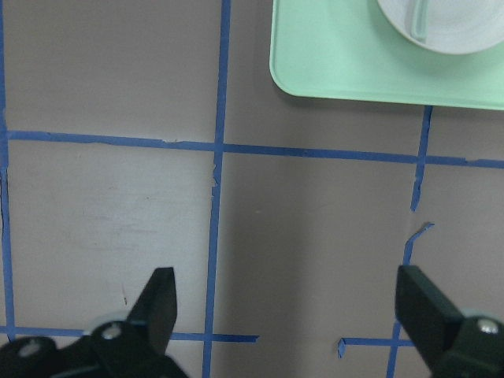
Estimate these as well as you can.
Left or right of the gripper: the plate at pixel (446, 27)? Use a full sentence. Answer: With the gripper as reference, the plate at pixel (446, 27) sits to the right.
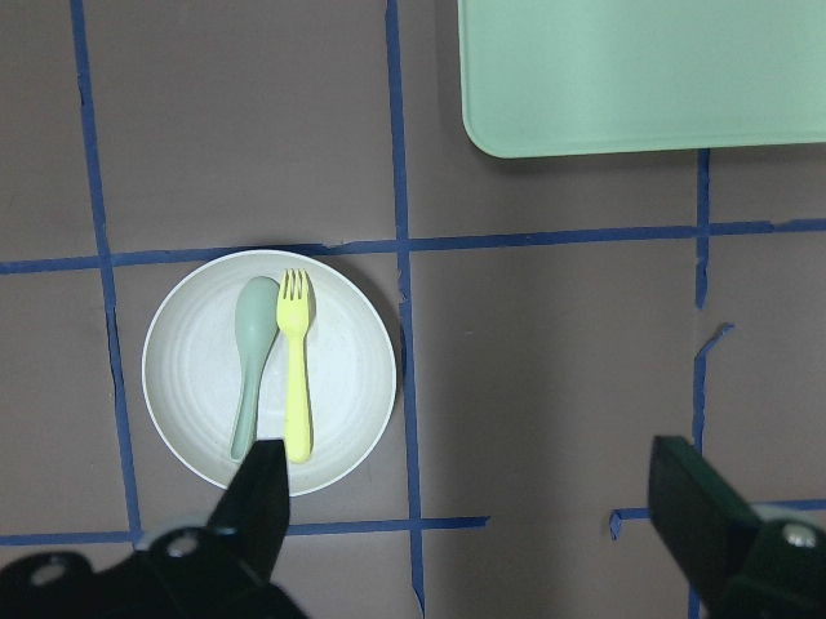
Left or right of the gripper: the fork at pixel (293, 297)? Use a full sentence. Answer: With the gripper as reference, the fork at pixel (293, 297) sits to the left.
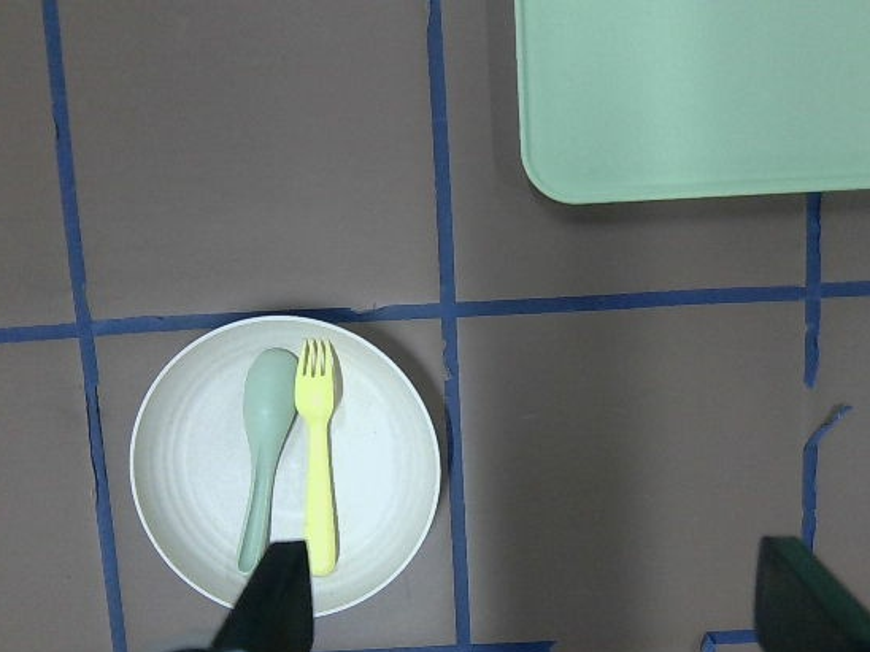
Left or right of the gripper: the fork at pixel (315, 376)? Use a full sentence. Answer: With the gripper as reference, the fork at pixel (315, 376) sits to the left.
